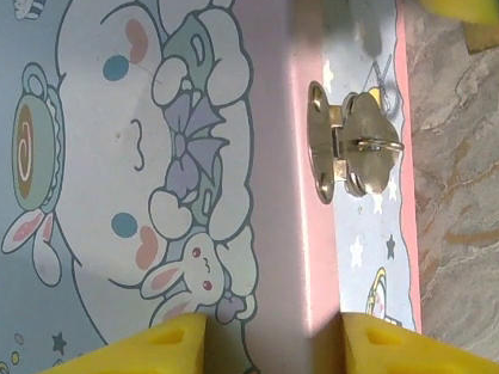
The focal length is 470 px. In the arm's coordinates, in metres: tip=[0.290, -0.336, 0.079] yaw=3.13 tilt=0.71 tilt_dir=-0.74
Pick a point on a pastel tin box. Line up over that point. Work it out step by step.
Pastel tin box: at (147, 35)
Spot straight below the gripper: (275, 343)
Gap right in the image ≈ -0.020 m
Gap up in the image ≈ 0.061 m
Image right, in the arm's axes = (cos(yaw), sin(yaw)) = (cos(3.13), sin(3.13)) = (-1.000, 0.012)
Image up, in the arm's axes = (-sin(yaw), cos(yaw)) = (-0.012, -1.000)
Move = gap right × image right + gap up × image up = -0.020 × (-1.000, 0.012) + 0.061 × (-0.012, -1.000) = (0.019, -0.061) m
Target = tip + move = (0.290, -0.336) + (0.019, -0.061) = (0.309, -0.397) m
Length of the move = √(0.019² + (-0.061)²) = 0.064 m
Lined up already (within 0.02 m)? 0.064 ≥ 0.02, so no
